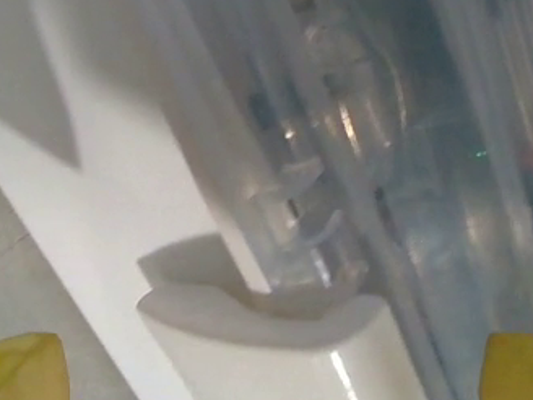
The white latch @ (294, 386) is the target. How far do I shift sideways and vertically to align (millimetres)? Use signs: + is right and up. (3, -1)
